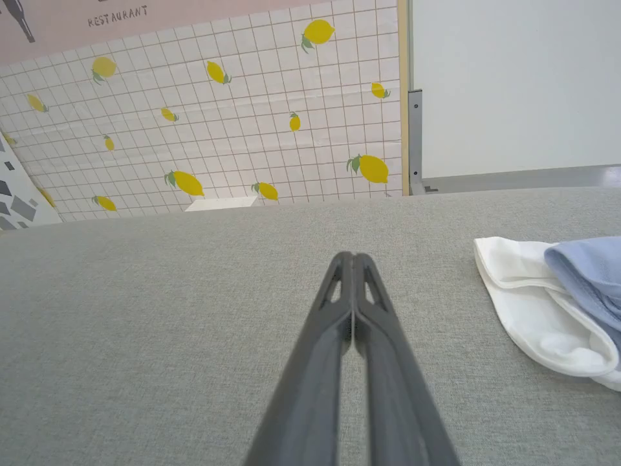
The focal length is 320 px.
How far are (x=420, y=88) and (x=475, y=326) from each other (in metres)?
0.906

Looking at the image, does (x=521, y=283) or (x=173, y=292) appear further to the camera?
(x=173, y=292)

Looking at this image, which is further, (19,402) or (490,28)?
(490,28)

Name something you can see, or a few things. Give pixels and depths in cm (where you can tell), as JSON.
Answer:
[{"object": "pink band", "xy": [117, 14]}, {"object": "plain white wall", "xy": [573, 85], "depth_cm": 85.0}]

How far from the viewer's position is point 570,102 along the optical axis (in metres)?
0.879

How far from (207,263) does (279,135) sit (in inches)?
25.33

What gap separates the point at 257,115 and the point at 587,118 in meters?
0.999

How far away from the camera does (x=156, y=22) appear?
2.667ft

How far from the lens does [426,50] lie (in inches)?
34.78

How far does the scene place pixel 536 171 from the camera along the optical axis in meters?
1.015

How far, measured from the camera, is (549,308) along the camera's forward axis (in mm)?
227

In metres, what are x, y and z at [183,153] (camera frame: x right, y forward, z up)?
(-0.386, 1.018, 0.243)

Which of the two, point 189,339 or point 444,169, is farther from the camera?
point 444,169

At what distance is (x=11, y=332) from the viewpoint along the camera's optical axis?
32.7 cm

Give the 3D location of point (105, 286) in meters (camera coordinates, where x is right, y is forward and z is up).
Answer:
(-0.218, 0.360, -0.057)

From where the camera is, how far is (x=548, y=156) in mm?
981

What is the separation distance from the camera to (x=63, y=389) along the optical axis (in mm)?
257

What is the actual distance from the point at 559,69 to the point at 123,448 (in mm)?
1209
